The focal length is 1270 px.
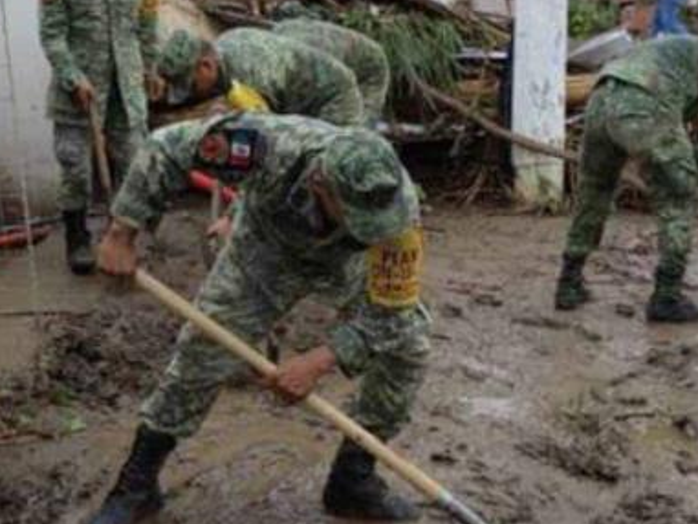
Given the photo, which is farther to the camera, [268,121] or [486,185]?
[486,185]

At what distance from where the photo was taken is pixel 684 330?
5767 millimetres

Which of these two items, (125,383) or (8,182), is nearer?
(125,383)

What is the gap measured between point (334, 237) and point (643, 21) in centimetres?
693

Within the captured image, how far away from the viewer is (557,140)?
8.01 m

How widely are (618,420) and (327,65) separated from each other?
5.80 feet

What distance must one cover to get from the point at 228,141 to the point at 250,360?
1.85ft

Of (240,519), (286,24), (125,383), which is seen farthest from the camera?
(286,24)

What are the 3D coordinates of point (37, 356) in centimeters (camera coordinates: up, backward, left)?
(-37, -507, 121)

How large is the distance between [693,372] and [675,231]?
864 mm

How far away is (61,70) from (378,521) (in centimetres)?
310

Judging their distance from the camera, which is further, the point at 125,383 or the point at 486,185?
the point at 486,185

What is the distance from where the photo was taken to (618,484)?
416cm

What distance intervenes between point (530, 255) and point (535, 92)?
4.14ft

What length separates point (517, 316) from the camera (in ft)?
19.8

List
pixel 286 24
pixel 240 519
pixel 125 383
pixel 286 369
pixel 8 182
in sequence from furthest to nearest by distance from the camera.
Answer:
pixel 8 182
pixel 286 24
pixel 125 383
pixel 240 519
pixel 286 369

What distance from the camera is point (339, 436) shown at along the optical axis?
4507 mm

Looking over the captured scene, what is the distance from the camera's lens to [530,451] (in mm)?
4392

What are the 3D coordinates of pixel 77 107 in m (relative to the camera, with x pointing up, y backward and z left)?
(0.74, -6.19, 1.29)

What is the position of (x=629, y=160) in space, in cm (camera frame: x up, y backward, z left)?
(49, -609, -136)

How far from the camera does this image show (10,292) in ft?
19.8

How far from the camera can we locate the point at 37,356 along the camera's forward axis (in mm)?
5071

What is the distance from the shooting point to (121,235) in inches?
133
